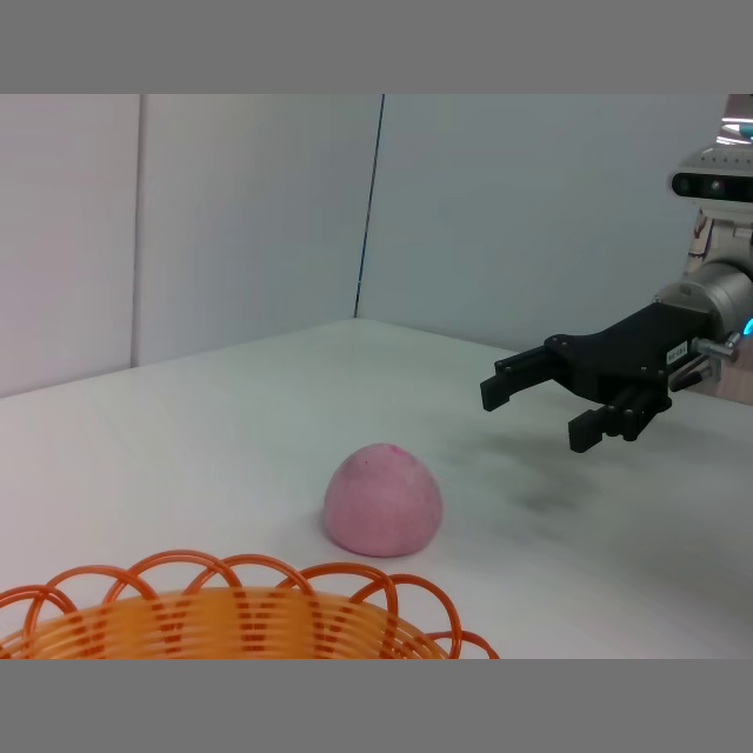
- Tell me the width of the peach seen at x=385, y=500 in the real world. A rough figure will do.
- 0.06 metres
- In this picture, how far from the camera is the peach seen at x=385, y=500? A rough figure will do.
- 0.35 metres
